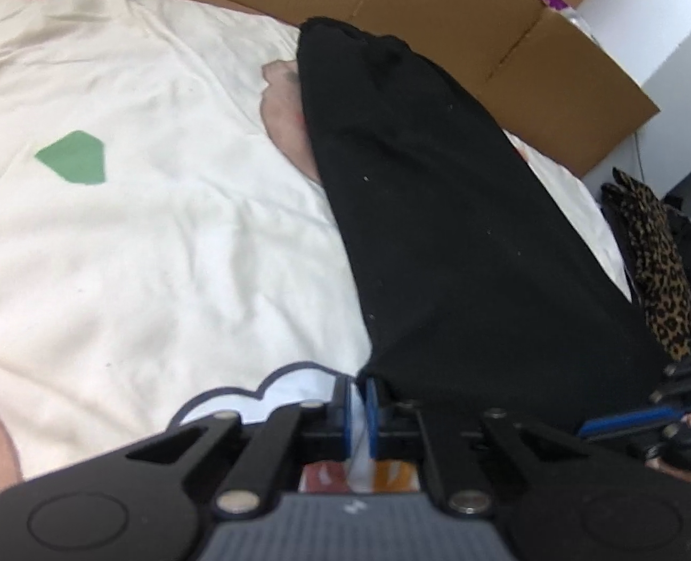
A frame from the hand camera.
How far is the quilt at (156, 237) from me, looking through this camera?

181 millimeters.

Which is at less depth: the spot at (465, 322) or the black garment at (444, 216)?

The spot at (465, 322).

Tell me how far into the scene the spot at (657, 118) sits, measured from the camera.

473 millimeters.

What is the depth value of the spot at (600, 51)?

399 millimeters.

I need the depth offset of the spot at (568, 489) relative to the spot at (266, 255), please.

-150 millimeters.

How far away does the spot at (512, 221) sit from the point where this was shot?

343 millimeters.

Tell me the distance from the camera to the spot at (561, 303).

306 millimeters.

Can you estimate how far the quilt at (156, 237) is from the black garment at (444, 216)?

205 millimeters.

